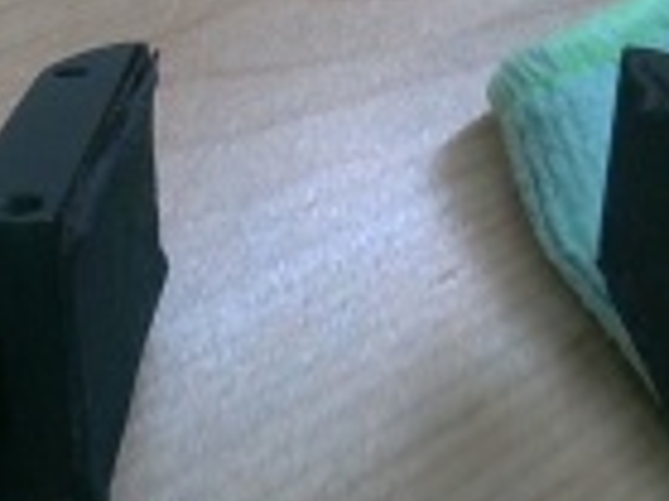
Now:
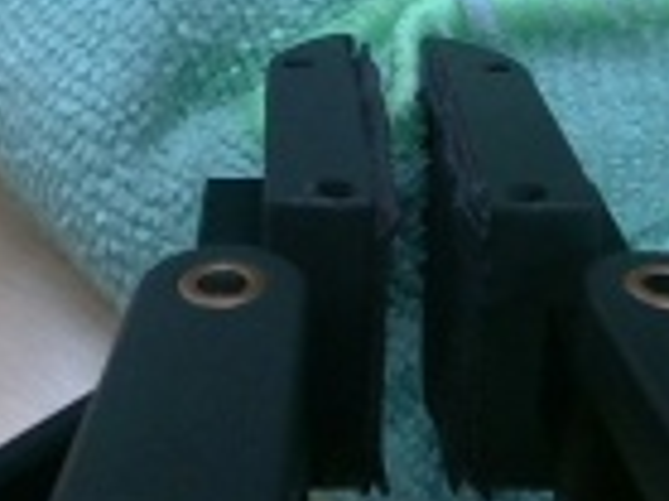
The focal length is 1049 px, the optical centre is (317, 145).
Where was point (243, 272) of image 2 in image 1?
on the gripper
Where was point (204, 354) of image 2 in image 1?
on the gripper
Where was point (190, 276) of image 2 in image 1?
on the gripper
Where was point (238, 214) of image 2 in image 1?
on the gripper
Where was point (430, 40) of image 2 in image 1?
moved
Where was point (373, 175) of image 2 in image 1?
on the gripper
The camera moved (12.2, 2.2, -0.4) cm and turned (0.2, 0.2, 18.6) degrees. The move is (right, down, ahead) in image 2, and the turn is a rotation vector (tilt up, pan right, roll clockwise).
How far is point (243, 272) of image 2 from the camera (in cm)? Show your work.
Match in image 1: it moves with the camera, so can't triangulate
Estimated depth ≈ 7.4 cm
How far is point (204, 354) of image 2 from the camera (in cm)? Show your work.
Match in image 1: it moves with the camera, so can't triangulate
Estimated depth ≈ 6.7 cm
